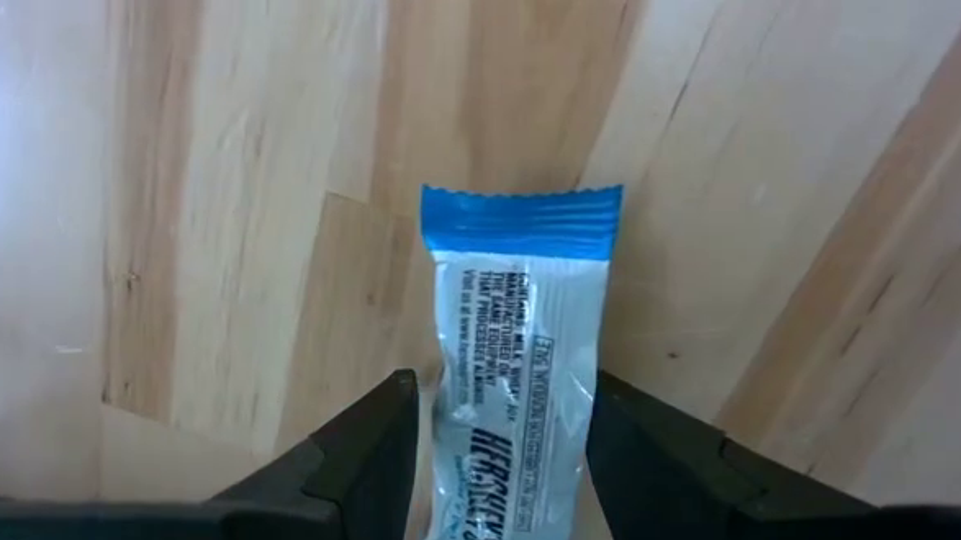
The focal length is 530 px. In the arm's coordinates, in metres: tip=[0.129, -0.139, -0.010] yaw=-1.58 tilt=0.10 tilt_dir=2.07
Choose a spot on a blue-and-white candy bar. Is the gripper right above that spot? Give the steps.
Blue-and-white candy bar: at (518, 393)
Spot straight below the gripper: (502, 391)
Offset right in the image ≈ 0.003 m
Offset up in the image ≈ 0.008 m
Image right, in the arm's axes = (cos(yaw), sin(yaw)) = (cos(-1.58), sin(-1.58)) = (-0.009, -1.000)
Image up, in the arm's axes = (-sin(yaw), cos(yaw)) = (1.000, -0.009)
Move = offset right × image right + offset up × image up = 0.003 × (-0.009, -1.000) + 0.008 × (1.000, -0.009) = (0.008, -0.003) m
Target = tip + move = (0.129, -0.139) + (0.008, -0.003) = (0.137, -0.142) m
Length of the move = √(0.008² + (-0.003)²) = 0.009 m
Lined up (within 0.02 m)? 0.009 < 0.02, so yes
